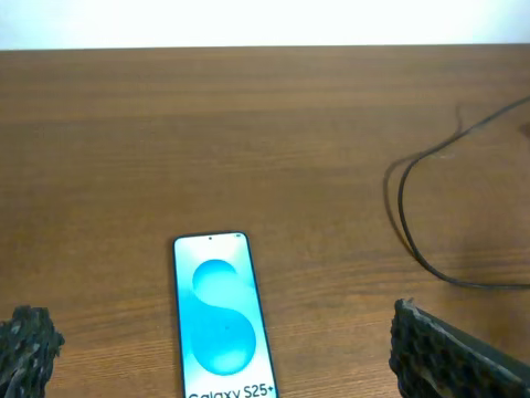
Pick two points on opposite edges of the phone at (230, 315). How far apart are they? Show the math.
Real size ≈ 7.3 cm
Edge pixels: (179, 320), (261, 313)
Size in the image = sqrt((261 - 179)^2 + (320 - 313)^2) = 82 px
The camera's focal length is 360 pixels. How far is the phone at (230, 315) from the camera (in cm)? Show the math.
Distance from the camera = focal length * real size / size in the image = 360 * 7.3 / 82 = 32.0 cm
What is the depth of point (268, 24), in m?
0.544
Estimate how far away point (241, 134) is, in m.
0.457
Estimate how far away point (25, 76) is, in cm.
48.3
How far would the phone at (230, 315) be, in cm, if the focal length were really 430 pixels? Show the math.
Distance from the camera = focal length * real size / size in the image = 430 * 7.3 / 82 = 38.3 cm
